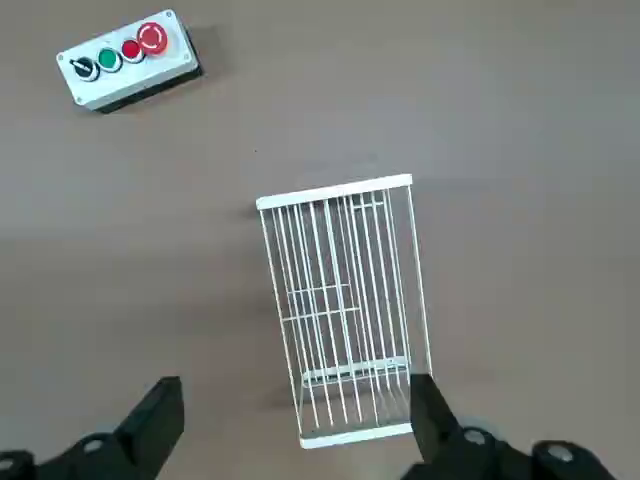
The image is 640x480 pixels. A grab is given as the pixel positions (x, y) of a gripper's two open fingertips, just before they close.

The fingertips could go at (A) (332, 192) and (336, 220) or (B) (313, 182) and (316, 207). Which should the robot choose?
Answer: B

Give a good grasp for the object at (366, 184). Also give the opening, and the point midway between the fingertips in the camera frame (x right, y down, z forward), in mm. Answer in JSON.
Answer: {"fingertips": [[330, 177], [335, 206]], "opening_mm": 34, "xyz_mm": [14, -59, 459]}

